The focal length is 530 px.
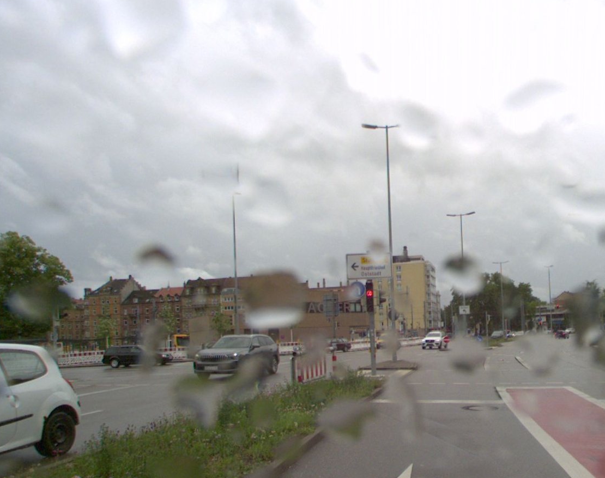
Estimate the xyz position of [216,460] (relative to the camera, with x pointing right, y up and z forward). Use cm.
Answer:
(-90, -237, 577)

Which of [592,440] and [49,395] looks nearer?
[592,440]

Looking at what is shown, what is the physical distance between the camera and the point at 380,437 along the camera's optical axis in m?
7.30

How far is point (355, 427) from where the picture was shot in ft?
27.0

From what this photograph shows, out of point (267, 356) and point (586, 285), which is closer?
point (267, 356)

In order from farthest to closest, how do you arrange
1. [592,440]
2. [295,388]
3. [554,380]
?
[554,380] > [295,388] > [592,440]

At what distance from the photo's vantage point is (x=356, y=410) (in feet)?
32.9

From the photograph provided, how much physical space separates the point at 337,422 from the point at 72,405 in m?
3.69

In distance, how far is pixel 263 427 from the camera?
7.04 m

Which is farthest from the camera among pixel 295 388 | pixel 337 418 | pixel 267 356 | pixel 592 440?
pixel 267 356

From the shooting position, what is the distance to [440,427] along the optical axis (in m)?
7.79

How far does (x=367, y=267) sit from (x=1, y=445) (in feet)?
47.5

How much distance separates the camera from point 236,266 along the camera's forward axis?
40.8 metres

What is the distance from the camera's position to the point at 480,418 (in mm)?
8600

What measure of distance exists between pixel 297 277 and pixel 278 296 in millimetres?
49522

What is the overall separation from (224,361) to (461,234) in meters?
32.1

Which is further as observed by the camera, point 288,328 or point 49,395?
point 288,328

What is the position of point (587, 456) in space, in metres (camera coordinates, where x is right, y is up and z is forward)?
(3.39, -2.52, 5.48)

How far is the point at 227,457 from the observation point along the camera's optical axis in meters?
5.61

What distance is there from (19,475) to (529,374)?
52.8 feet

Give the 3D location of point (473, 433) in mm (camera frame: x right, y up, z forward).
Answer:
(2543, -2824, 7243)

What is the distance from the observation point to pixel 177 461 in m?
4.46

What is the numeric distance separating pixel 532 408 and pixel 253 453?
5917 millimetres
